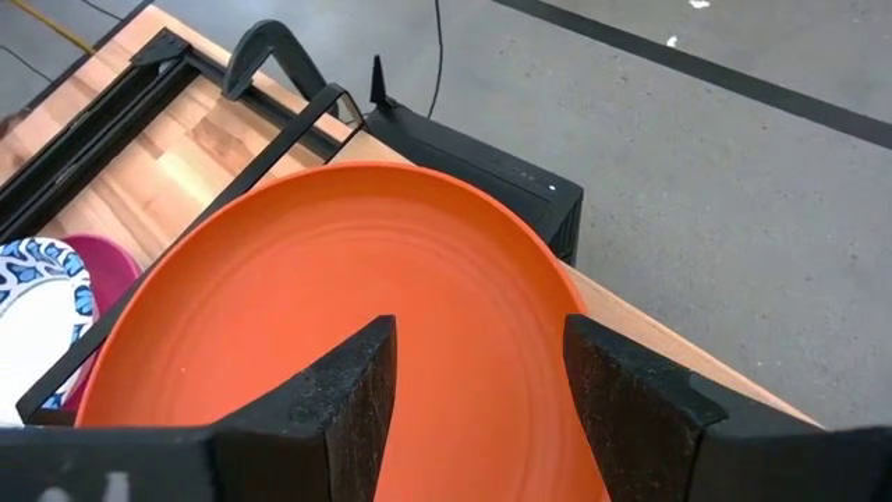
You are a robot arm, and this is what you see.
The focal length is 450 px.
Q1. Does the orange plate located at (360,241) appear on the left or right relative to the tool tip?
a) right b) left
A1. b) left

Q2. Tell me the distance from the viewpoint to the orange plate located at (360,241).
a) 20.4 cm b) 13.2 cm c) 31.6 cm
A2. a) 20.4 cm

